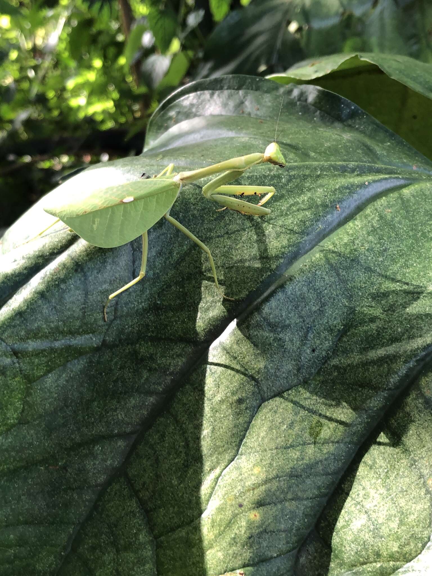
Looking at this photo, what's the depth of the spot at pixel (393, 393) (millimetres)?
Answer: The camera is 143 millimetres from the spot at pixel (393, 393).
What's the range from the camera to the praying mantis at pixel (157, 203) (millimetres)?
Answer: Maybe 159 millimetres.
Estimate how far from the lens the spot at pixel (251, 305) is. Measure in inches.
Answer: The camera is 6.2 inches from the spot at pixel (251, 305).
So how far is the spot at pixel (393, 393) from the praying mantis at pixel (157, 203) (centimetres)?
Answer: Somewhere around 8.5 centimetres.
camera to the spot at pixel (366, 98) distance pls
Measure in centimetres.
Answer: It's 22.2 centimetres away.
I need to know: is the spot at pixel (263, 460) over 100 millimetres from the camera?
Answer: Yep
